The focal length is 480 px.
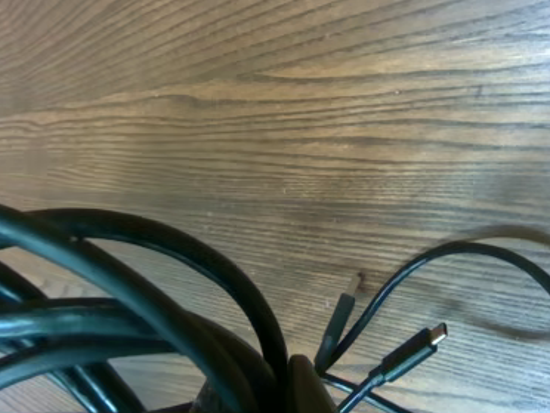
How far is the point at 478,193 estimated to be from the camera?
8.42 inches

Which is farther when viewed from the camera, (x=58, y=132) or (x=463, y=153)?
(x=58, y=132)

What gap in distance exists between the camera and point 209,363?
0.083 metres

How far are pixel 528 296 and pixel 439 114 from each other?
0.090m

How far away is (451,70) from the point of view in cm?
20.9

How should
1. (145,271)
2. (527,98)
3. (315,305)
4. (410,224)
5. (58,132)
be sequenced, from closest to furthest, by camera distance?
(527,98), (410,224), (315,305), (145,271), (58,132)

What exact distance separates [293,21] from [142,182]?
0.553 feet

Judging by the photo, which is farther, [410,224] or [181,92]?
[181,92]

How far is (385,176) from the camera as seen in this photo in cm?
23.9

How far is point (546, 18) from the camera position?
18.4 cm

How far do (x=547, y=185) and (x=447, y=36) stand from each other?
7.7 centimetres

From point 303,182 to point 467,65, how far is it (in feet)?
0.341

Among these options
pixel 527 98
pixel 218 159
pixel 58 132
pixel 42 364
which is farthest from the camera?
pixel 58 132

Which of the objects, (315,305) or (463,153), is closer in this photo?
(463,153)

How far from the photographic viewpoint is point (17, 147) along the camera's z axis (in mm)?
455

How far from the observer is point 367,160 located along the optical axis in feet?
0.796

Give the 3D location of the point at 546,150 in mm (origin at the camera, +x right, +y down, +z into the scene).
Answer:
(111, -23, 194)

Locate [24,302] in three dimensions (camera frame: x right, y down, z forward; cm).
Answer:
(-4.8, 1.9, 9.3)

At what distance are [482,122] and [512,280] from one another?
72mm

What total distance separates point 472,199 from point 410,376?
0.103m

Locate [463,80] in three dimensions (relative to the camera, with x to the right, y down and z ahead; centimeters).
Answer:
(8.2, -5.5, 20.7)

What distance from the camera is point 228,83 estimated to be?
28.6 cm

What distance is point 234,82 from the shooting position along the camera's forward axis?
0.929ft
